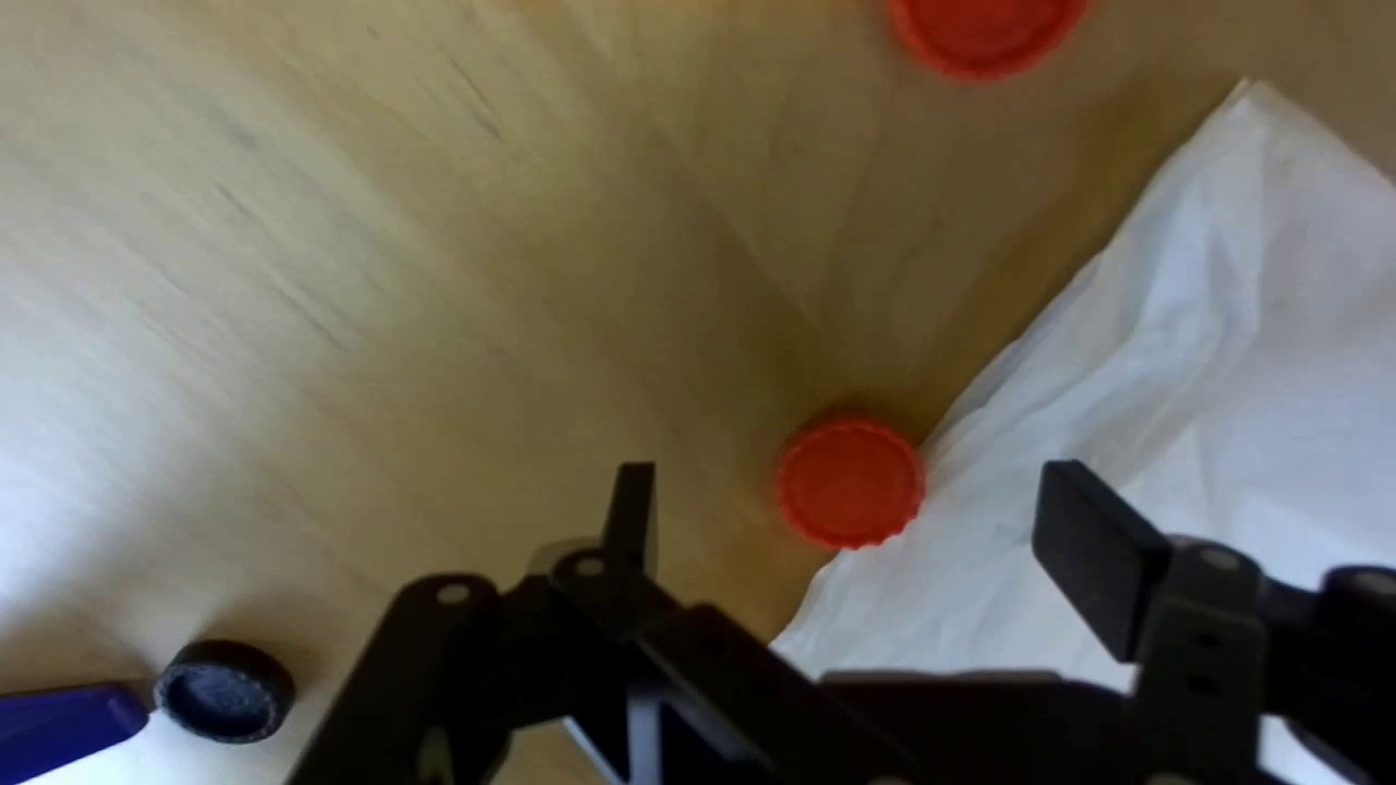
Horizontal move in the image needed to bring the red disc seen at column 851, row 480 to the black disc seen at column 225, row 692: left.
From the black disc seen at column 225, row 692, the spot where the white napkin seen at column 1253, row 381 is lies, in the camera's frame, 9.4 in to the right, 3.1 in up and 1.5 in back.
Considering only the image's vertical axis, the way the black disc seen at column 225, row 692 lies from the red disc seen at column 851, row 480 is down.
